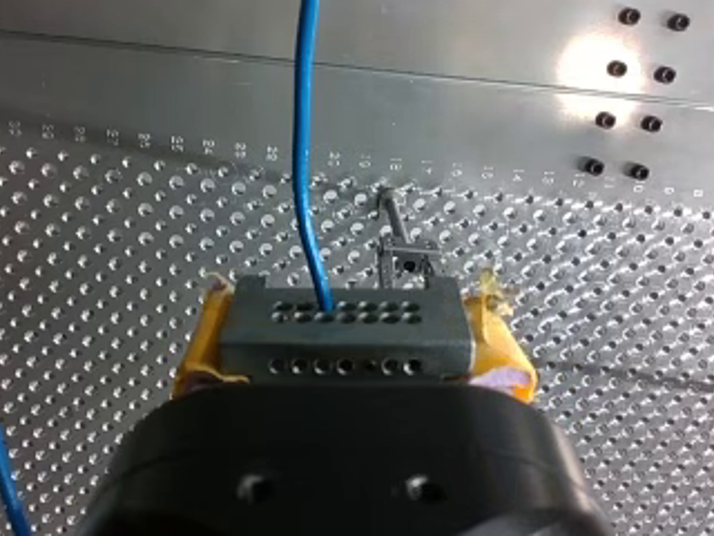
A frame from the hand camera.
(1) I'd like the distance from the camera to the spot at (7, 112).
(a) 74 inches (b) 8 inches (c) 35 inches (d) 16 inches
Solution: d
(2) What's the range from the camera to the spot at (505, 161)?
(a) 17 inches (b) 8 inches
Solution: a
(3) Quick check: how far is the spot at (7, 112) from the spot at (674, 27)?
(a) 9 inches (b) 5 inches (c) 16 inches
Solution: c
